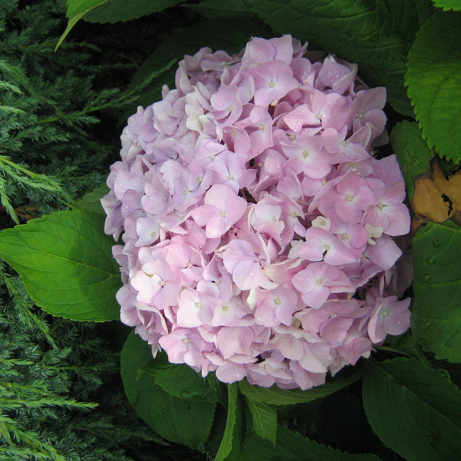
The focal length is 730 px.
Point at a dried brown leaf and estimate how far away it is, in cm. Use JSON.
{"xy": [445, 193], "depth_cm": 35.7}
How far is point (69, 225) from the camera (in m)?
0.415
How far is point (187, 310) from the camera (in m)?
0.362
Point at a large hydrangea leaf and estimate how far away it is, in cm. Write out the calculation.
Pixel: (64, 264)
Endpoints: (15, 227), (119, 307)
Size in pixels = sqrt((119 - 15)^2 + (307 - 227)^2) = 131 px
Real size ≈ 7.4 cm
Depth = focal length * real size / size in pixels = 730 * 7.4 / 131 = 41.2 cm
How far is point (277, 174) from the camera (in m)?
0.359
